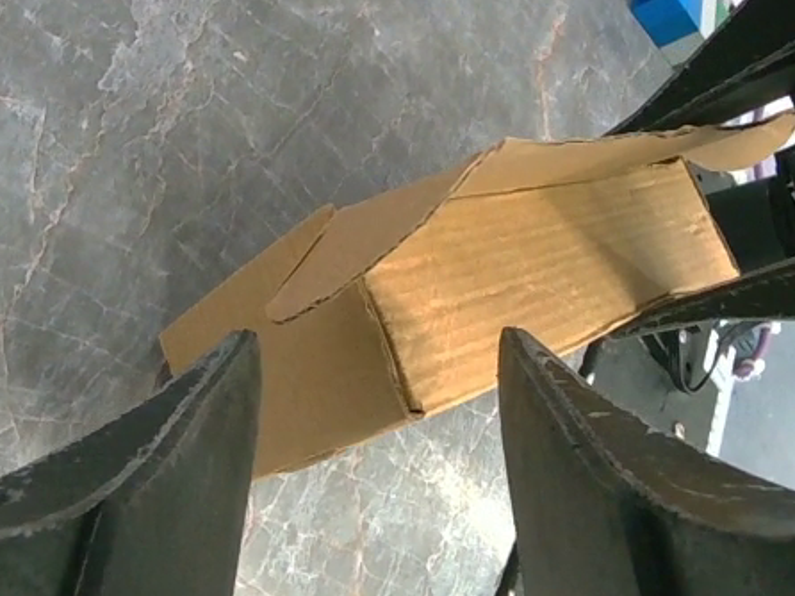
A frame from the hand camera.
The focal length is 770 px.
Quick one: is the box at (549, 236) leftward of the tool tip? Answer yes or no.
no
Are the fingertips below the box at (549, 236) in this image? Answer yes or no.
yes
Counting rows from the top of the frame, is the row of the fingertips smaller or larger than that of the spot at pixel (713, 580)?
smaller
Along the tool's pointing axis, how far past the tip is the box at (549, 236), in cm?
6.1
